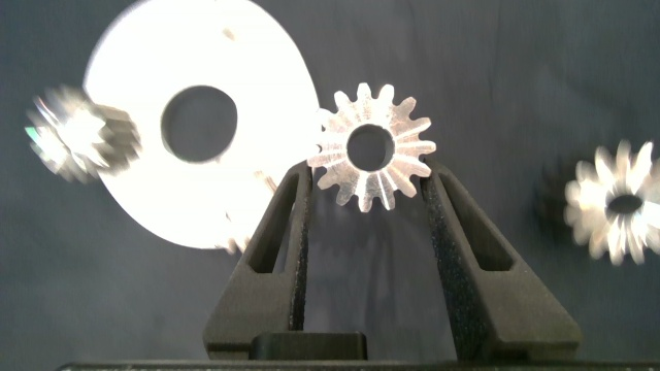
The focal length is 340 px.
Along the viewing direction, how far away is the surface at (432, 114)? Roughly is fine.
about 0.18 meters
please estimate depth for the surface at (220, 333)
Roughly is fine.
about 0.06 meters
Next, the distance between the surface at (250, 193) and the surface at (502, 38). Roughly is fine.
about 0.16 meters
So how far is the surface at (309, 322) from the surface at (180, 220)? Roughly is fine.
about 0.10 meters
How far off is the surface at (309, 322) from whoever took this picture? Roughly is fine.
about 0.20 meters
